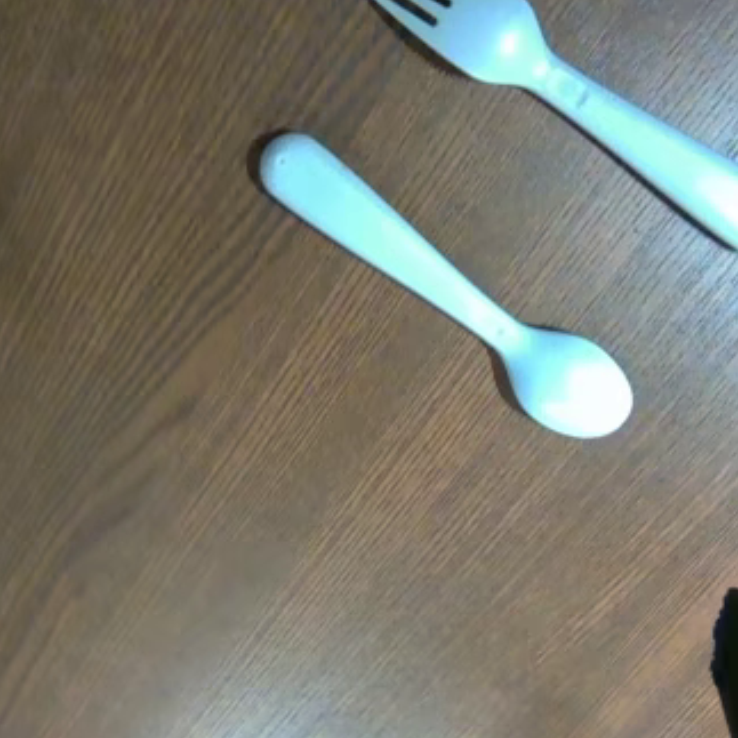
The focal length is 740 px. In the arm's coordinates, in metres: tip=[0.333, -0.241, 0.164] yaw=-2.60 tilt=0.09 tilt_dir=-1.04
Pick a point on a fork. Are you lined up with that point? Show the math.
Fork: pixel (476, 23)
Going straight down, the gripper lands at: (322, 299)
Offset right in the image ≈ 0.046 m
Offset up in the image ≈ 0.087 m
Image right, in the arm's axes = (cos(yaw), sin(yaw)) = (cos(-2.60), sin(-2.60)) = (-0.857, -0.516)
Image up, in the arm's axes = (-sin(yaw), cos(yaw)) = (0.516, -0.857)
Move = offset right × image right + offset up × image up = 0.046 × (-0.857, -0.516) + 0.087 × (0.516, -0.857) = (0.005, -0.098) m
Goal = tip + move = (0.333, -0.241) + (0.005, -0.098) = (0.338, -0.339) m
Length of the move = √(0.005² + (-0.098)²) = 0.098 m
Lined up (within 0.02 m)? 0.098 ≥ 0.02, so no
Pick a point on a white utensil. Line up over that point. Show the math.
White utensil: pixel (572, 389)
Going straight down, the gripper lands at: (322, 299)
Offset right in the image ≈ 0.088 m
Offset up in the image ≈ -0.031 m
Image right, in the arm's axes = (cos(yaw), sin(yaw)) = (cos(-2.60), sin(-2.60)) = (-0.857, -0.516)
Image up, in the arm's axes = (-sin(yaw), cos(yaw)) = (0.516, -0.857)
Move = offset right × image right + offset up × image up = 0.088 × (-0.857, -0.516) + (-0.031) × (0.516, -0.857) = (-0.091, -0.019) m
Goal = tip + move = (0.333, -0.241) + (-0.091, -0.019) = (0.242, -0.260) m
Length of the move = √((-0.091)² + (-0.019)²) = 0.093 m
Lined up to begin with (within 0.02 m)? 0.093 ≥ 0.02, so no
